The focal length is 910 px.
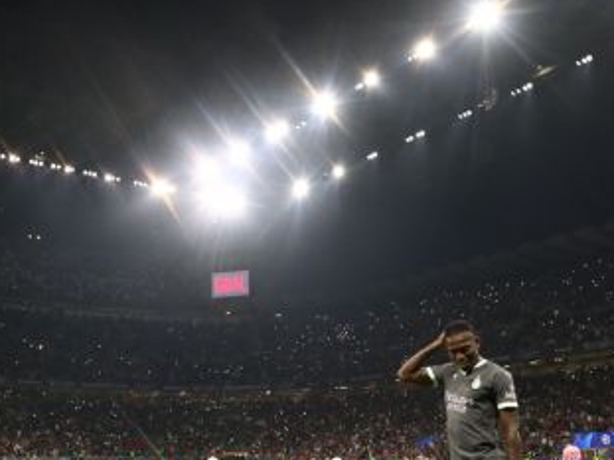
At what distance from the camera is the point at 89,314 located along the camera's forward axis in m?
77.6

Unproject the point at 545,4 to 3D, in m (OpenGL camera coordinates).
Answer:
(9.41, 8.86, -37.26)

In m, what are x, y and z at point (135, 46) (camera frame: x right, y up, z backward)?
(-7.12, 7.57, -38.02)

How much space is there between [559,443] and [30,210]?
41553 mm

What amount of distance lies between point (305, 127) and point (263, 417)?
31.6 meters

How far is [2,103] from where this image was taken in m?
47.2

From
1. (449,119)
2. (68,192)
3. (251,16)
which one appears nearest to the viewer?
(251,16)

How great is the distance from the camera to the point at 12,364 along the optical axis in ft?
229

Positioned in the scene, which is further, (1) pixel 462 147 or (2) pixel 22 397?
(2) pixel 22 397

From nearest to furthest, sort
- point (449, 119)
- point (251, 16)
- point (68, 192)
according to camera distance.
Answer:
point (251, 16) < point (449, 119) < point (68, 192)

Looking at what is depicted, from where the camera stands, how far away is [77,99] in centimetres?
4618

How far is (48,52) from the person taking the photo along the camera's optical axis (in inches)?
1591

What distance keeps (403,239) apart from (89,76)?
1096 inches

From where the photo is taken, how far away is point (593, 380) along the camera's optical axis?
58.1 metres

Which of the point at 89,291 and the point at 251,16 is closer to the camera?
the point at 251,16

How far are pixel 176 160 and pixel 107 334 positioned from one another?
28453 mm

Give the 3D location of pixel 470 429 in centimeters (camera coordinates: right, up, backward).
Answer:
(120, -146, -664)

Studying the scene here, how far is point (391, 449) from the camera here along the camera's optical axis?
198 feet

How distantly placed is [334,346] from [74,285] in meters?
23.0

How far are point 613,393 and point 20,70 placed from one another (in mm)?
38354

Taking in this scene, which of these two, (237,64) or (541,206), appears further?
(541,206)

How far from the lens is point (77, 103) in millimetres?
46980

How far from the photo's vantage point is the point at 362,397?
71242 mm
